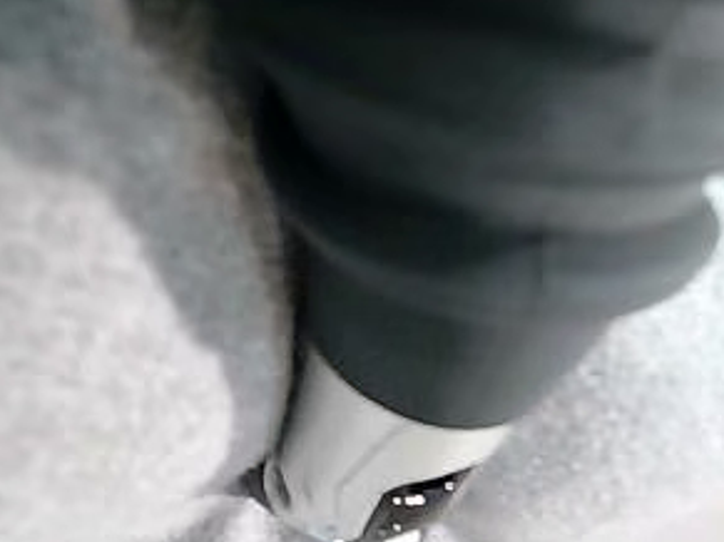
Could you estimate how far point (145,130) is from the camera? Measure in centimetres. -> About 7 centimetres
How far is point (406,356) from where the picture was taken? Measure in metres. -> About 0.08 metres
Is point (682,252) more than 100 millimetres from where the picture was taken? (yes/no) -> No
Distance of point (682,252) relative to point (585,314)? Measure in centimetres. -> About 1 centimetre
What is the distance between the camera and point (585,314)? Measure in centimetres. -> About 7 centimetres
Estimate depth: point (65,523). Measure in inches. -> About 3 inches
